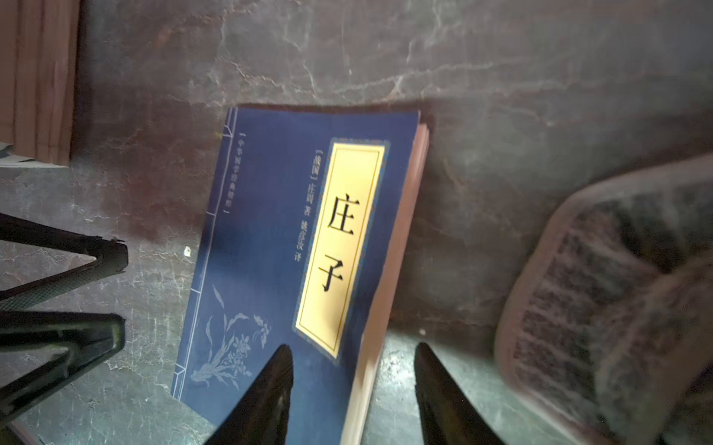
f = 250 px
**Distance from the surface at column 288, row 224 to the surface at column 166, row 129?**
Looks like 5.6 in.

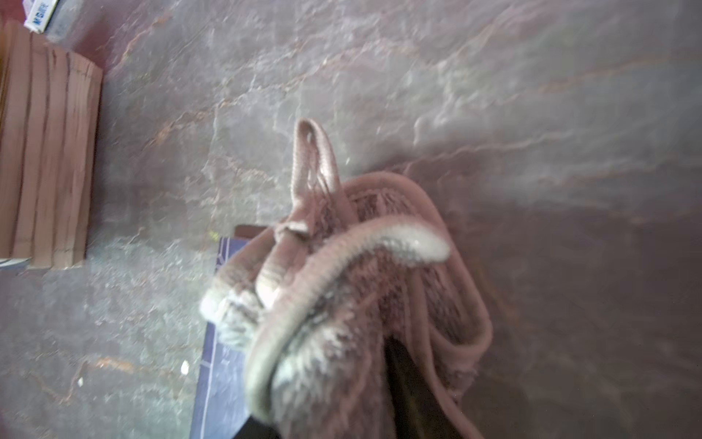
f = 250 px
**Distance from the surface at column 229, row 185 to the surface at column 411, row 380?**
Looks like 5.7 in.

